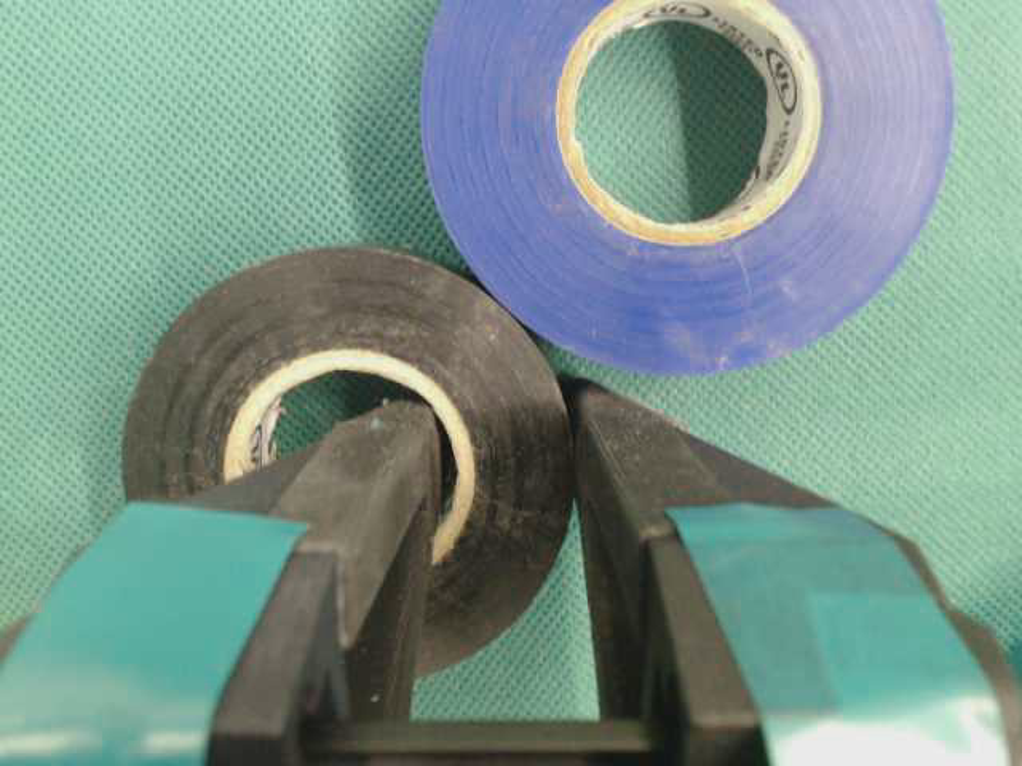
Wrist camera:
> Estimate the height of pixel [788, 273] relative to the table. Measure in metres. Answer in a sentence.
It's 0.019 metres up.
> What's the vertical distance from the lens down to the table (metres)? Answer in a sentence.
It's 0.161 metres up.
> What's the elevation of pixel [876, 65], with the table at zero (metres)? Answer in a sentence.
It's 0.017 metres up.
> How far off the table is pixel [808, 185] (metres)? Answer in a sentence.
It's 0.017 metres up.
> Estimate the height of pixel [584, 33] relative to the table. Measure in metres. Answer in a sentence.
It's 0.016 metres up.
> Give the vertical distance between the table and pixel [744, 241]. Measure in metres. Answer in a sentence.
It's 0.018 metres up.
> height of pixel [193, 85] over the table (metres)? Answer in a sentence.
Its height is 0.000 metres.
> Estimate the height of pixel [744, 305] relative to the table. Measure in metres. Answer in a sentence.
Its height is 0.019 metres.
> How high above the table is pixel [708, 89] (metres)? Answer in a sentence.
It's 0.000 metres up.
